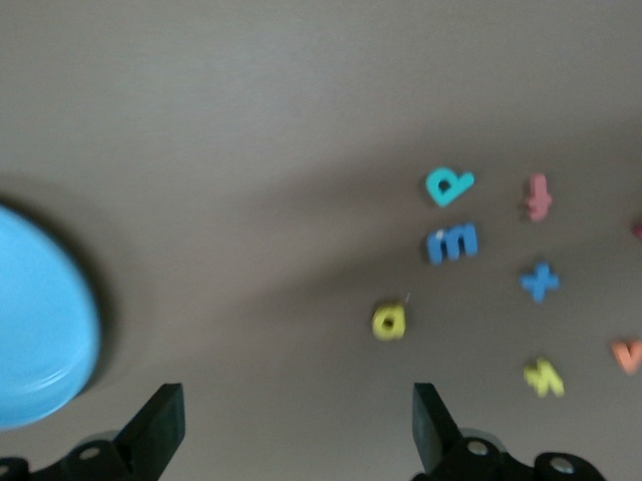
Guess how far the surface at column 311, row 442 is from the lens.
Somewhere near 36 centimetres.
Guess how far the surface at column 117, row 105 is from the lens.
Somewhere near 27 centimetres.
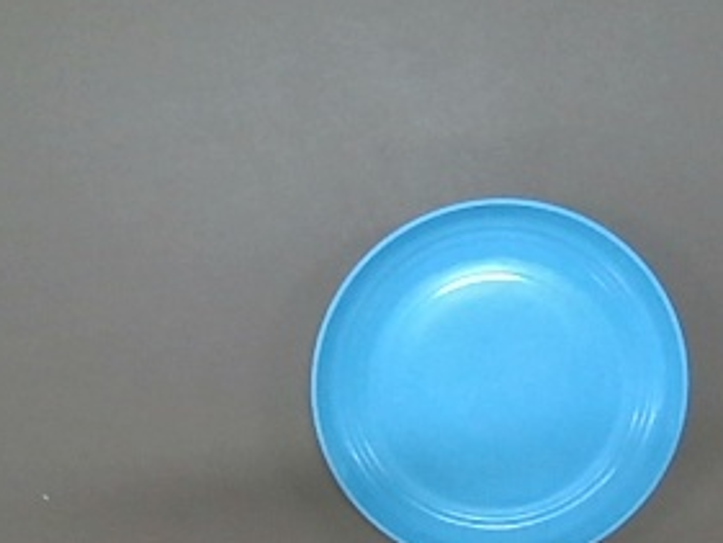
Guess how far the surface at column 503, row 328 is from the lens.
Somewhere near 54 centimetres.
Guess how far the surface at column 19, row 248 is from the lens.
Somewhere near 55 centimetres.
